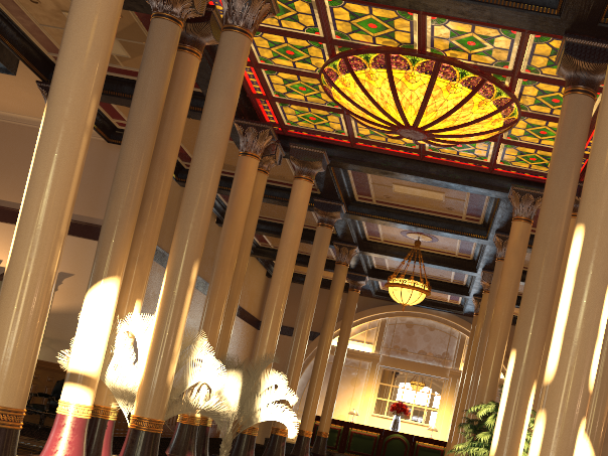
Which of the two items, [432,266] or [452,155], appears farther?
[432,266]

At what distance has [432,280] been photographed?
88.1 feet

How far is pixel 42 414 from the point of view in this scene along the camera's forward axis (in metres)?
17.1

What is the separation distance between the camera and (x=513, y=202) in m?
15.3

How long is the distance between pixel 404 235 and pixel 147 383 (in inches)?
519

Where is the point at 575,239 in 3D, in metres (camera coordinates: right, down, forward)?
(1.90, 0.07, 6.08)

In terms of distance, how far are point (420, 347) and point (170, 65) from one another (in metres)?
21.9

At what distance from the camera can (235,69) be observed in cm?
1039

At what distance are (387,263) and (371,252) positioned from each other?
252 cm

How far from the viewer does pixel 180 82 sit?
1133 cm

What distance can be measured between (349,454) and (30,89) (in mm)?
15282

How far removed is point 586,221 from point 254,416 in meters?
9.54

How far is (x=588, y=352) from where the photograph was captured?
5.78m

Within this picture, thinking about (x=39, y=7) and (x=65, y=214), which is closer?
(x=65, y=214)

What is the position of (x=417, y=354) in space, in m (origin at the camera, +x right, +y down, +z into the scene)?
(4.09, 4.49, 30.86)

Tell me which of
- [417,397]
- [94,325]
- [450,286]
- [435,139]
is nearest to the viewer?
[94,325]

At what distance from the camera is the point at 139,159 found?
1029cm

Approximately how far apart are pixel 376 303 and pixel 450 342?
304 centimetres

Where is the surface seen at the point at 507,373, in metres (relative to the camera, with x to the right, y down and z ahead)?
(2.22, 1.56, 9.22)

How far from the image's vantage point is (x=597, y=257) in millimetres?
5917

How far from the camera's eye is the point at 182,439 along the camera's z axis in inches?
559

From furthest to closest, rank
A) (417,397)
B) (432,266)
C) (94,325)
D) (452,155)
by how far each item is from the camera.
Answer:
(417,397), (432,266), (452,155), (94,325)

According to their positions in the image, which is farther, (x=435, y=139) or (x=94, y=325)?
(x=435, y=139)
